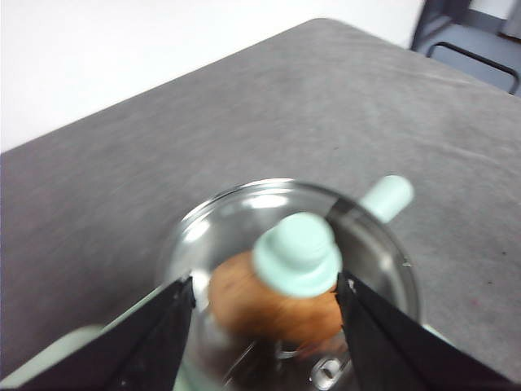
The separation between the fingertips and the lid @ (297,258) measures 7.3 cm.
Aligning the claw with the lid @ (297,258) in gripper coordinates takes 1.5 cm to the right and 2.8 cm down.
